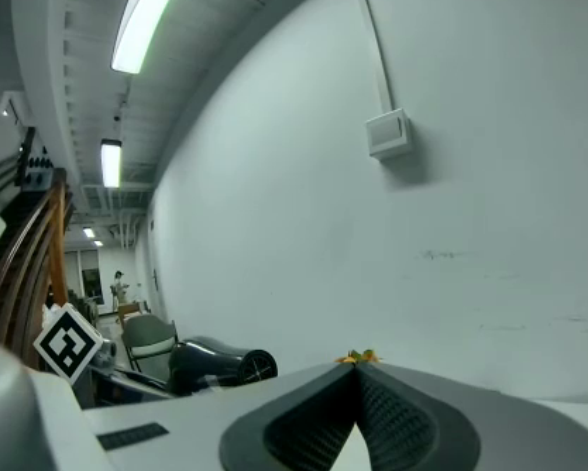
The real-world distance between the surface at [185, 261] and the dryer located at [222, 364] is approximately 1620 millimeters.
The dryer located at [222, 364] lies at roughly 190 millimeters from the camera.
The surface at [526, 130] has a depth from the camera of 219 millimeters.
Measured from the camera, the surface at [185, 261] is 1620 millimeters away.
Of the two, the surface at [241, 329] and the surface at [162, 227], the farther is the surface at [162, 227].
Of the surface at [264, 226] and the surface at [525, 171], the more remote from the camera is the surface at [264, 226].
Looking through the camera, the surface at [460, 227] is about 319 millimeters away.
